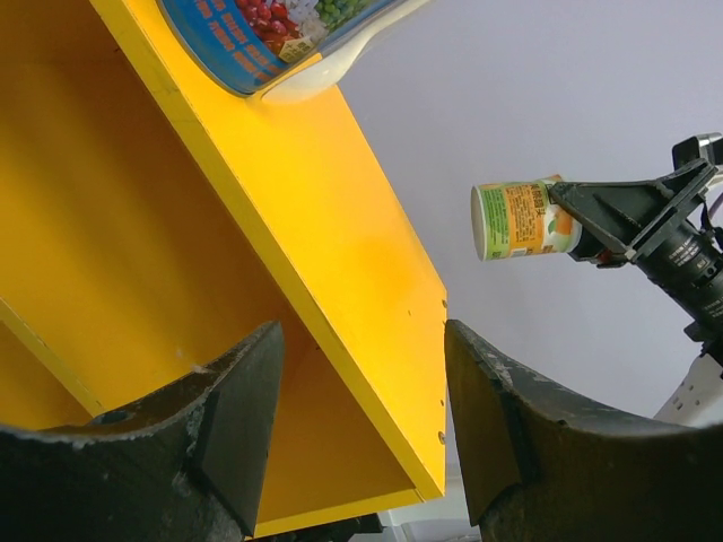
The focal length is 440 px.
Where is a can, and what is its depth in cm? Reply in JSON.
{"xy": [517, 220], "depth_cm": 39.6}
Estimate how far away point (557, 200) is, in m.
0.39
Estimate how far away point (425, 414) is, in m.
0.26
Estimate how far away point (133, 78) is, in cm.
38.4
